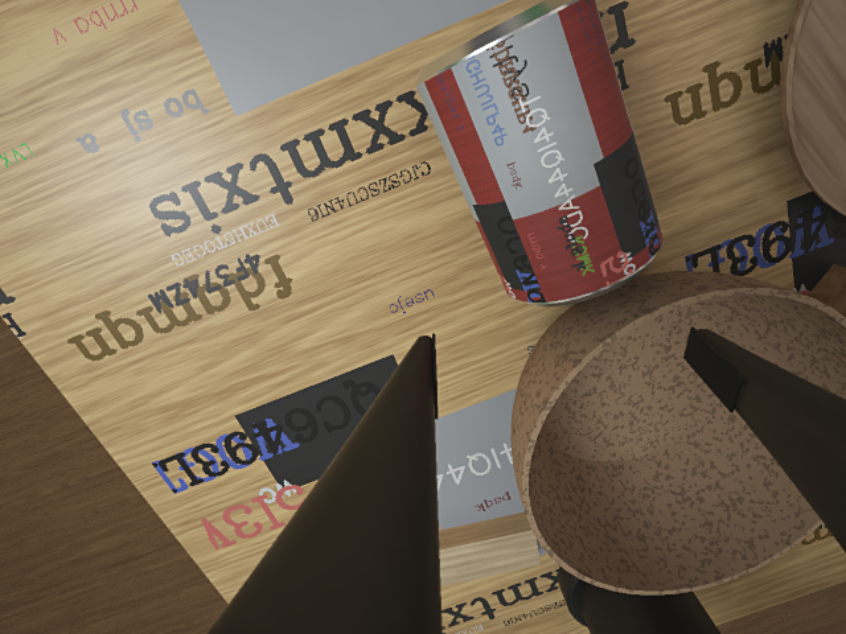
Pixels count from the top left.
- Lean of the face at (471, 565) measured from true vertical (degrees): 90°
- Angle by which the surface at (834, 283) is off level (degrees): 90°
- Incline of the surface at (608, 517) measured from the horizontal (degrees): 72°
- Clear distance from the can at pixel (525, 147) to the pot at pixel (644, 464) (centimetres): 1.1 cm
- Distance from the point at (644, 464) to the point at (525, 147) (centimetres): 23.8 cm
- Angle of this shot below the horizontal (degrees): 67°
